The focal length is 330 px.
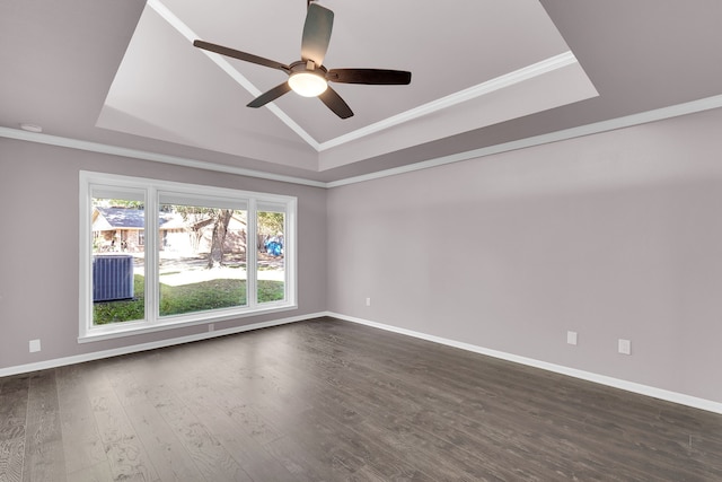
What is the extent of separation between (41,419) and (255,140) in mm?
3404

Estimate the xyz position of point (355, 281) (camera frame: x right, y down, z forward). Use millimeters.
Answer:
(-86, 688, 5637)

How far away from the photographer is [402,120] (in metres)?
3.95

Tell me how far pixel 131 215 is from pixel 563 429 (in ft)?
16.3

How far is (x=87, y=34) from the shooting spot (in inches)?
74.6

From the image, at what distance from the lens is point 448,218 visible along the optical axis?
443cm

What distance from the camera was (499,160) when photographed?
3.96 metres

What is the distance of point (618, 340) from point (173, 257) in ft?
17.0

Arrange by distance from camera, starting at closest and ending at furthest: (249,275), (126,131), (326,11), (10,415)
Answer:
(326,11)
(10,415)
(126,131)
(249,275)

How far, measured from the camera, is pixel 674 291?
2.85 metres

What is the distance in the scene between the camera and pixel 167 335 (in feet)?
14.1

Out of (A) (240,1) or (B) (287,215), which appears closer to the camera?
(A) (240,1)

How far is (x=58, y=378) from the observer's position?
3225mm

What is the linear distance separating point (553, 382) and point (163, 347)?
450cm

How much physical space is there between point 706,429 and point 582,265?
1470mm

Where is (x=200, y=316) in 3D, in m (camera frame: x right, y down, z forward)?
(-2.26, 1.06, 4.68)

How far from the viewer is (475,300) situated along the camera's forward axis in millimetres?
4133

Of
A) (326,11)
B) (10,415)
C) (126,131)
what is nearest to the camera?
(326,11)

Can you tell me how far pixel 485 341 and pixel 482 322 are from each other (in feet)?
0.75

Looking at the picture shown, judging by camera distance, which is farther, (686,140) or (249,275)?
(249,275)

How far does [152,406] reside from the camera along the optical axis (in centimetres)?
267

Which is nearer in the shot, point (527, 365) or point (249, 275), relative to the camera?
point (527, 365)

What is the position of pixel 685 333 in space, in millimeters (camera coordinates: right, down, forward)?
(2723, 777, 2793)
